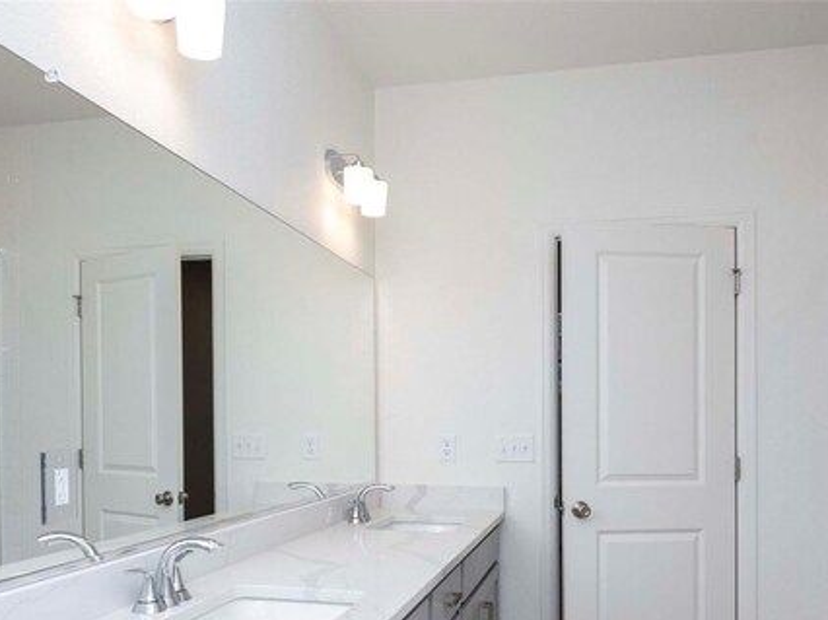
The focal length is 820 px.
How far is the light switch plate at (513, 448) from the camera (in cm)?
323.0
